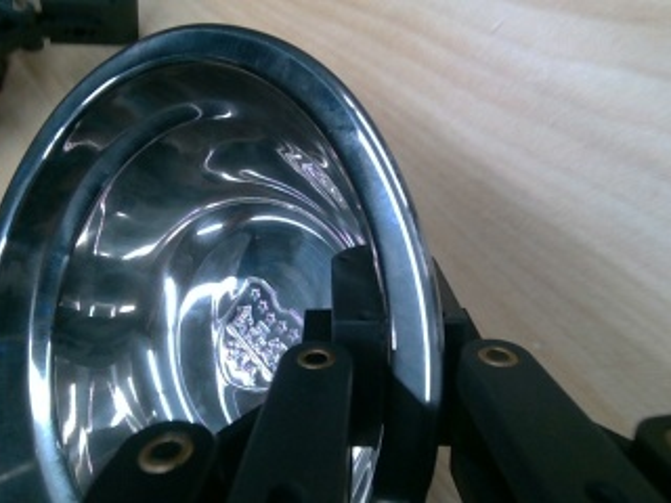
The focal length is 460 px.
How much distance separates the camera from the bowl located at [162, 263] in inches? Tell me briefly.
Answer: About 6.9 inches.
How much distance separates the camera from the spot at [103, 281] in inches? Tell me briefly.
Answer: About 6.9 inches.
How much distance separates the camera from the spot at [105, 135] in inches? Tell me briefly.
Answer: About 6.0 inches.
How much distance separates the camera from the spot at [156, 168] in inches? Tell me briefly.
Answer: About 6.5 inches.
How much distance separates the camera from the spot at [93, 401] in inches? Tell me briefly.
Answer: About 6.6 inches.
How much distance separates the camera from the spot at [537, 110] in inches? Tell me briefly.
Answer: About 5.9 inches.
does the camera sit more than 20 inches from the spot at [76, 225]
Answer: no
